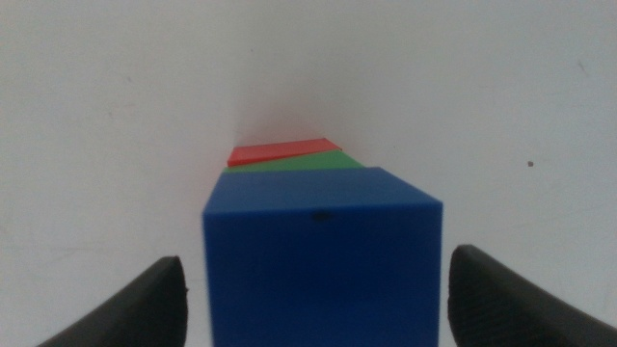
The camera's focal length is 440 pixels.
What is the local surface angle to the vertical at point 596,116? 90°
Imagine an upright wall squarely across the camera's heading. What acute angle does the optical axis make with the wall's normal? 78°
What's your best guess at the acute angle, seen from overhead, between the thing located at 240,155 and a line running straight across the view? 7°
